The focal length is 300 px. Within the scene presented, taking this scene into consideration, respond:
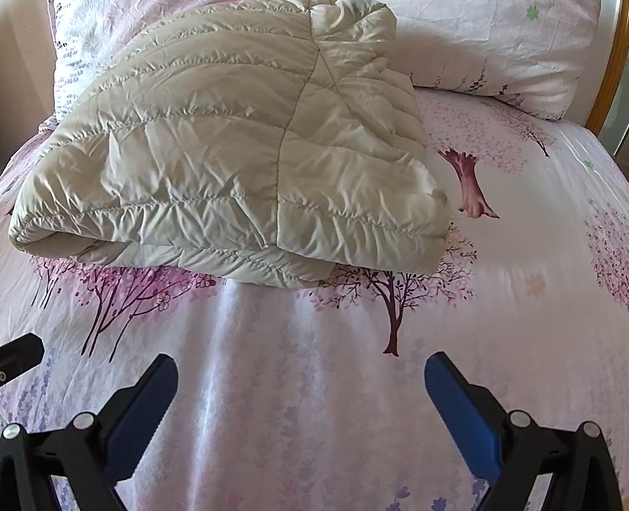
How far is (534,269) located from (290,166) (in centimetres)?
18.0

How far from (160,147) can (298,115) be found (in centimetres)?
7.0

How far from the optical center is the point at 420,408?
4.77 inches

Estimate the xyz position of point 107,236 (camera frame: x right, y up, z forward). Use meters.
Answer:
(-0.102, 0.011, 0.122)

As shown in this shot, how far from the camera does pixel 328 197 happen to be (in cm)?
12.4

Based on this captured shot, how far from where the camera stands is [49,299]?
0.540 feet

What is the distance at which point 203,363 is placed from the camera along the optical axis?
5.45 inches

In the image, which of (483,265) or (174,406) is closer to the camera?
(174,406)

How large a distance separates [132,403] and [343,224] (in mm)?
104

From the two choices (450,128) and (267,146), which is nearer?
(267,146)

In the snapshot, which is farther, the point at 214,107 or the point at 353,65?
the point at 353,65

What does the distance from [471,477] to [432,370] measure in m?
0.065

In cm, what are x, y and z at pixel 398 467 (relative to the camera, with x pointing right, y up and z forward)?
(3.8, -9.2, 10.4)

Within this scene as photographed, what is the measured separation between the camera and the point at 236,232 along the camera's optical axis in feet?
0.411

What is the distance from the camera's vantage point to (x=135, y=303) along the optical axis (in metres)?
0.163

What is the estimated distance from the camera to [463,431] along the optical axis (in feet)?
0.239

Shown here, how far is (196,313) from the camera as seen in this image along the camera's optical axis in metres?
0.158
